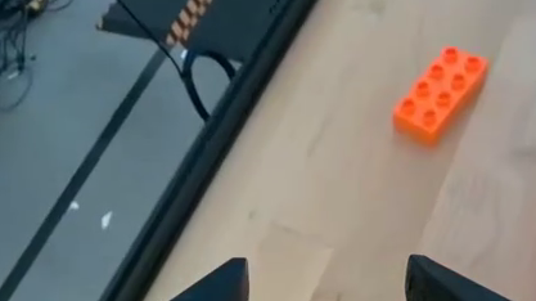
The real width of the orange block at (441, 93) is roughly 3.4 centimetres.
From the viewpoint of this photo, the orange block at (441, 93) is 27.4 centimetres away.
